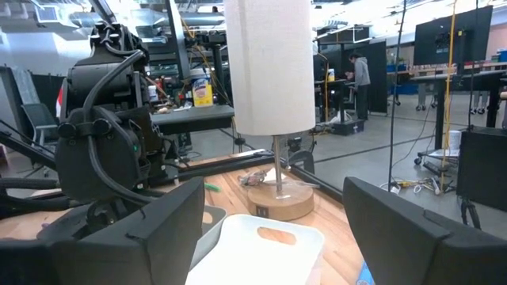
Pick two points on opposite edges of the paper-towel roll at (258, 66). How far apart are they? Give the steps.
Actual size ≈ 13.9 cm
Endpoints: (229, 68), (312, 65)
Apparent size = √((312 − 229)² + (68 − 65)²) = 83 px
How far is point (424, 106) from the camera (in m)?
5.383
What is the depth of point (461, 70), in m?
2.366
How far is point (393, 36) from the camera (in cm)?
486.5
